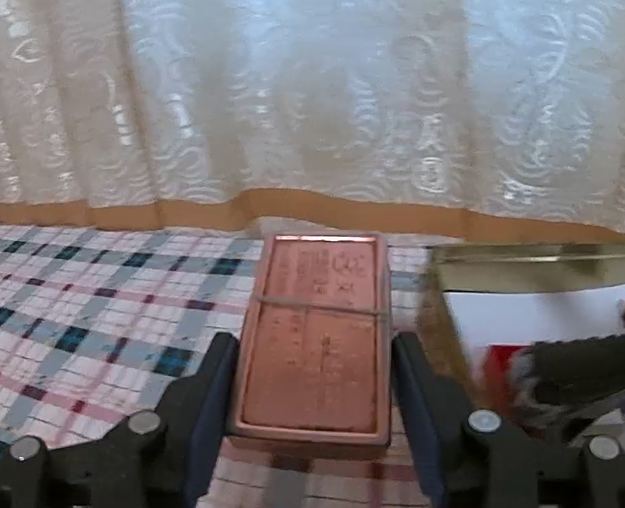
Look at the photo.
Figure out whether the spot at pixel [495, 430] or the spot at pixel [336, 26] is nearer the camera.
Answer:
spot at pixel [495, 430]
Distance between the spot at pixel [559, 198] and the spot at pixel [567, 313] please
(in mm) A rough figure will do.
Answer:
112
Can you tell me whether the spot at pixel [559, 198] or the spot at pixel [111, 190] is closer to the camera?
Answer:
spot at pixel [559, 198]
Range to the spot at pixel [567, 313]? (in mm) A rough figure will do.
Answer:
258
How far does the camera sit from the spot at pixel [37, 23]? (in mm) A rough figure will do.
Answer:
288
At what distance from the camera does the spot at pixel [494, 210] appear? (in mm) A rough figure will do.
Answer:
338
